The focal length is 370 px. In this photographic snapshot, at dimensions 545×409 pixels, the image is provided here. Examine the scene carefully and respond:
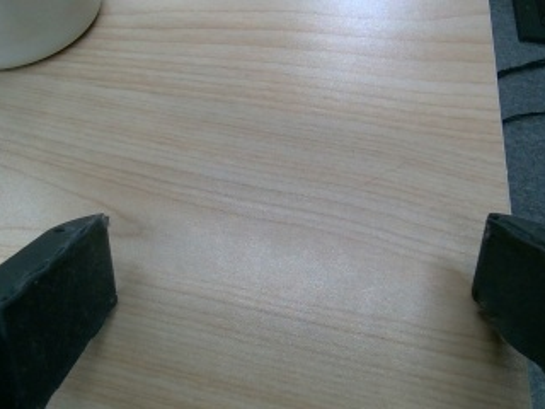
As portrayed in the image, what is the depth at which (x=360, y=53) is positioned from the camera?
0.144 meters

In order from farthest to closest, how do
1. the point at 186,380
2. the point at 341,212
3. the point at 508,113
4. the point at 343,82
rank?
the point at 508,113 → the point at 343,82 → the point at 341,212 → the point at 186,380

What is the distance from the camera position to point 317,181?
11.9 centimetres

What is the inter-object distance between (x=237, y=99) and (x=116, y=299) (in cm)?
7.7

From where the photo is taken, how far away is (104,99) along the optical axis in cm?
13.0

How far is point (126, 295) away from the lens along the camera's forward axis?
103 mm

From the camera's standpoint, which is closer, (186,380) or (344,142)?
(186,380)

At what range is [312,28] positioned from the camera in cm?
14.9

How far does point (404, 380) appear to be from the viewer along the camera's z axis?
94 mm

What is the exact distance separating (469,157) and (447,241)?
0.032 m

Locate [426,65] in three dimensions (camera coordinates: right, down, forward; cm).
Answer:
(5.8, -5.3, 14.1)

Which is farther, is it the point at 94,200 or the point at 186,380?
the point at 94,200

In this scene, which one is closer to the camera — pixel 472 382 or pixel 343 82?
pixel 472 382

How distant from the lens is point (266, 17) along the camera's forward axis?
0.497ft

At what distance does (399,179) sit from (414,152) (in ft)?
0.041

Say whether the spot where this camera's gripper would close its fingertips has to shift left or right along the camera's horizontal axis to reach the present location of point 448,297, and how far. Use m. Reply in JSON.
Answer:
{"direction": "right", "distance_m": 0.043}

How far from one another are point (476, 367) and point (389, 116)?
0.266ft

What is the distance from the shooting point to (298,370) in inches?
3.74

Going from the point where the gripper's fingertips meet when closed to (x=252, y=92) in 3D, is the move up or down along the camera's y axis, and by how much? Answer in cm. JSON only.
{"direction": "up", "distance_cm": 4.7}

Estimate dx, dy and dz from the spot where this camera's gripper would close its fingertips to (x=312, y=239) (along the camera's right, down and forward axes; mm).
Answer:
(6, 4, -2)

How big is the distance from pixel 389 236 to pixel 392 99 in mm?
53

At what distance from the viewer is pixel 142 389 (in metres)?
0.093

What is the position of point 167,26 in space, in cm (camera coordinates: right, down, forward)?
(-4.2, -7.2, 14.7)

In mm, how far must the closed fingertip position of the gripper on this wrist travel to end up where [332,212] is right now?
14

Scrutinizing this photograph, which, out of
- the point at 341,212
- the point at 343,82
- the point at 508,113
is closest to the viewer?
the point at 341,212

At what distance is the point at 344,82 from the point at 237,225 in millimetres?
68

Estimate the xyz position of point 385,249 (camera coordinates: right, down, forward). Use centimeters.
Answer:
(3.3, 1.3, 10.9)
